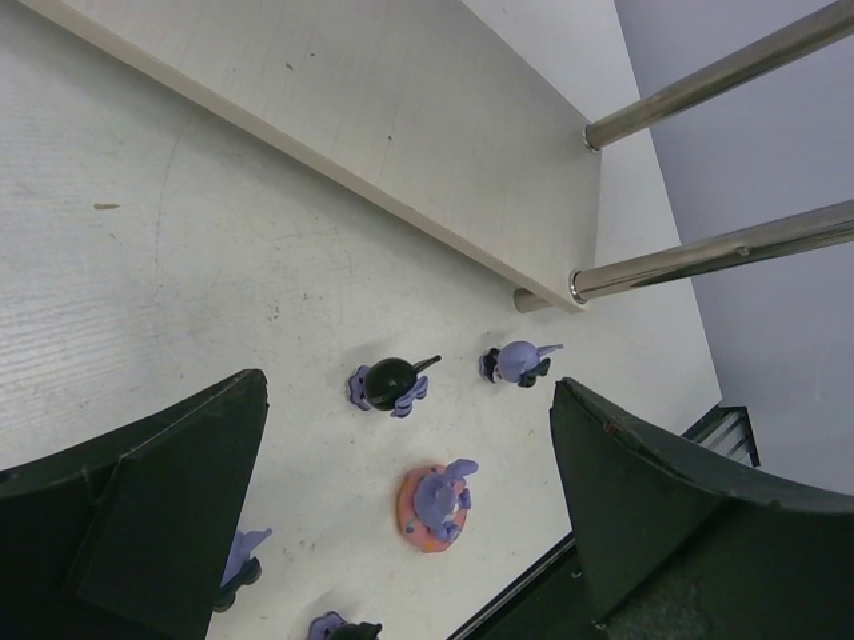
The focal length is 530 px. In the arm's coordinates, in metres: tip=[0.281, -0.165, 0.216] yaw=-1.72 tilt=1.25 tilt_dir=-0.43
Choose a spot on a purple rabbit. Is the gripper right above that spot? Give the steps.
Purple rabbit: pixel (441, 500)
Where the gripper would land: (195, 424)
Offset right in the picture ≈ 0.147 m
Offset up in the picture ≈ -0.044 m
Picture right, in the arm's axes = (cos(yaw), sin(yaw)) = (cos(-1.72), sin(-1.72)) = (-0.149, -0.989)
Picture up, in the arm's axes = (-sin(yaw), cos(yaw)) = (0.989, -0.149)
Move = offset right × picture right + offset up × picture up = 0.147 × (-0.149, -0.989) + (-0.044) × (0.989, -0.149) = (-0.065, -0.139) m
New position = tip + move = (0.281, -0.165) + (-0.065, -0.139) = (0.216, -0.304) m
Length of the move = √((-0.065)² + (-0.139)²) = 0.153 m
Lined up (within 0.02 m)? 0.153 ≥ 0.02, so no
